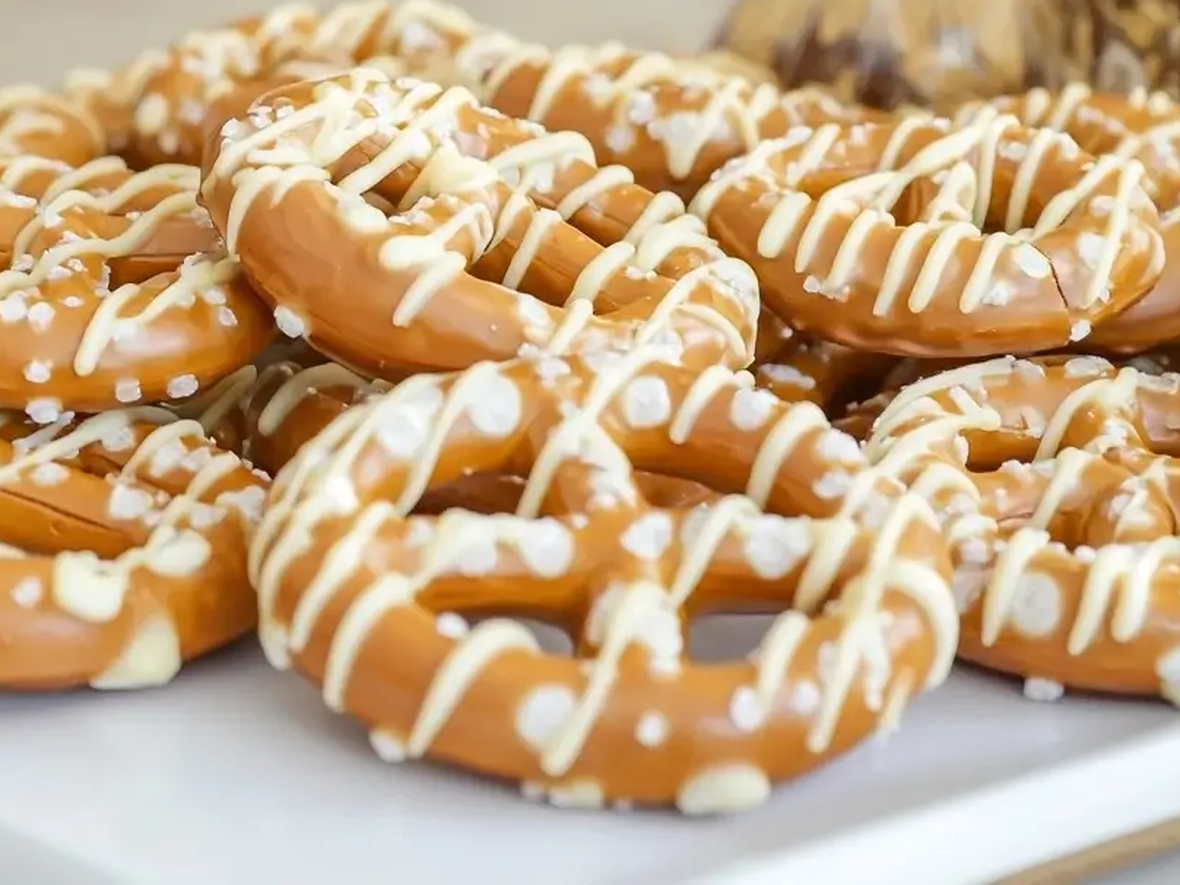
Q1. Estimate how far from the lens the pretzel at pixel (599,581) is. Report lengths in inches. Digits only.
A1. 16.5

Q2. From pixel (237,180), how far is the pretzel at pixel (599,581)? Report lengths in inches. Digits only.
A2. 2.9

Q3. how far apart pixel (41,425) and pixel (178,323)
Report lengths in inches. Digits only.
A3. 0.9

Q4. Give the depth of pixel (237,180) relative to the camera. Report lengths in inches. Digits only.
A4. 17.9

